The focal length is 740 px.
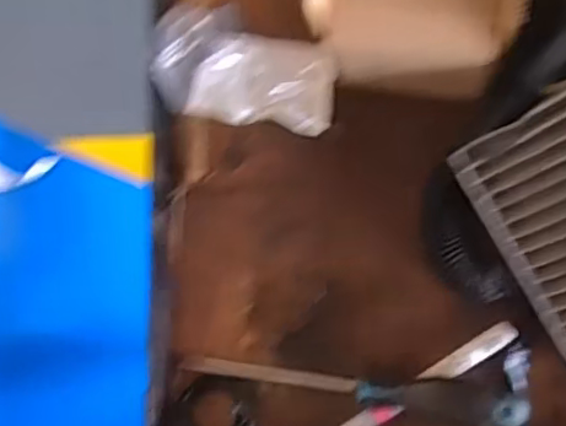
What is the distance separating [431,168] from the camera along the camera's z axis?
54.1 cm

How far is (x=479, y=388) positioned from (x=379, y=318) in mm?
87

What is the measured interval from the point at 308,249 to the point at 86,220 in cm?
32.7

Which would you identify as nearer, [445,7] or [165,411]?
[445,7]

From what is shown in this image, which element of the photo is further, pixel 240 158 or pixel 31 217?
pixel 31 217

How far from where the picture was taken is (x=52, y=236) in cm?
74.8

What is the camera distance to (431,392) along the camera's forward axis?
53.7 cm

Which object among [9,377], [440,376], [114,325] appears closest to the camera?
[440,376]

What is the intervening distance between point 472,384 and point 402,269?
0.10 m

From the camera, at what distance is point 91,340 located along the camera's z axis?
2.589ft

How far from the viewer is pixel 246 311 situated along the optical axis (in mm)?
566

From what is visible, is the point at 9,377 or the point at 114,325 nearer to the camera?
the point at 9,377

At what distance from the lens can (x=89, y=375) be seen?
0.78 metres

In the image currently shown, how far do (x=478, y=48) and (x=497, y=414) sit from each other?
9.32 inches

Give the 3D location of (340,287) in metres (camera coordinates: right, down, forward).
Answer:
(0.044, 0.057, 0.562)

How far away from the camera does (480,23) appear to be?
1.521 ft

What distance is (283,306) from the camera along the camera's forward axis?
567 mm

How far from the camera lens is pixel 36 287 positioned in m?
0.72

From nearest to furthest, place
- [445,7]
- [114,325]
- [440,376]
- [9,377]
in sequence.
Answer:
[445,7]
[440,376]
[9,377]
[114,325]

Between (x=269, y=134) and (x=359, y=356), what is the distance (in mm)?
180

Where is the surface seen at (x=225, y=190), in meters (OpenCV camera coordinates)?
(-0.044, -0.016, 0.569)

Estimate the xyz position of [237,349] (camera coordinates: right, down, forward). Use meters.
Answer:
(-0.034, 0.104, 0.560)

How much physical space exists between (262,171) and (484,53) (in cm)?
18.6
